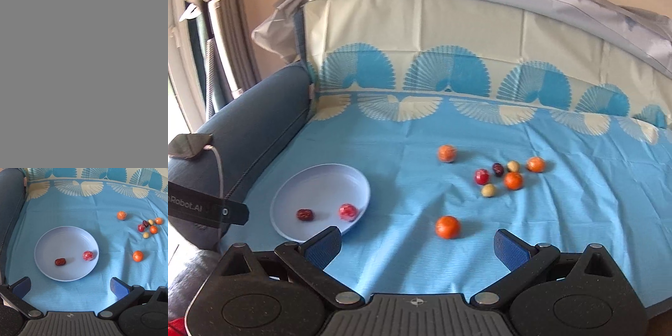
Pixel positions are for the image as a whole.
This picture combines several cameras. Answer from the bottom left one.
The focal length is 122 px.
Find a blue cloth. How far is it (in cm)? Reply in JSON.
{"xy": [68, 213], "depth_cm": 48.5}
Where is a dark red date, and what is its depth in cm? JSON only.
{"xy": [60, 261], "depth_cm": 34.7}
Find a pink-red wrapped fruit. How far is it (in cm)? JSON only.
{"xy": [88, 255], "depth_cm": 34.5}
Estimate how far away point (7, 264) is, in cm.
34.1
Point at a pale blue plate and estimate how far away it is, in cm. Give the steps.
Location: (48, 244)
Edges: (34, 253), (99, 253)
Size in pixels = 99 - 34 = 65 px
Physical size ~ 19.4 cm
Depth = focal length * physical size / size in pixels = 122 * 19.4 / 65 = 36.4 cm
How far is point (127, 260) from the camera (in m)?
0.354
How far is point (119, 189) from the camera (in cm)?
57.2
